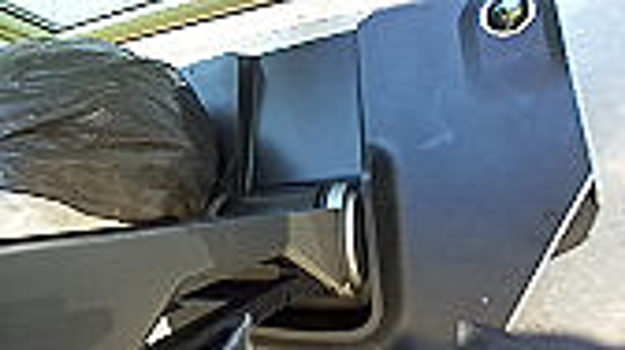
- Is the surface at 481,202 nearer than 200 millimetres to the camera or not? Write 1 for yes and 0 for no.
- 0
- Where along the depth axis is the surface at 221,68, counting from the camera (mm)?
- approximately 514 millimetres
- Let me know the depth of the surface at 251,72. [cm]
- approximately 52.1 centimetres
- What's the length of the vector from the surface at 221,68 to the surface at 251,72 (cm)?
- approximately 4.5 centimetres
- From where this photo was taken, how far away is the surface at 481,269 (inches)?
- approximately 14.2 inches
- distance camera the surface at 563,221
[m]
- approximately 0.340 metres
